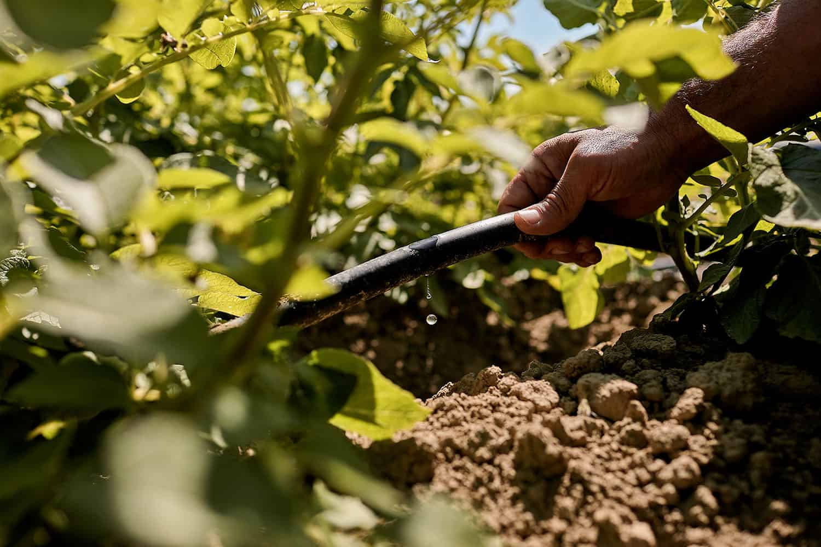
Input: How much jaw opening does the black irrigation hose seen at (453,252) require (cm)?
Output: 2.4 cm wide.
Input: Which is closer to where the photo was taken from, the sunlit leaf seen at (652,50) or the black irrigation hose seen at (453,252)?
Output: The sunlit leaf, I think.
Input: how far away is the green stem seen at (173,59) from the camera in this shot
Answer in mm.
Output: Its depth is about 556 mm.
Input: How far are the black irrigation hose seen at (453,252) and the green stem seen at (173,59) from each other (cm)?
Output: About 23.6 cm apart.
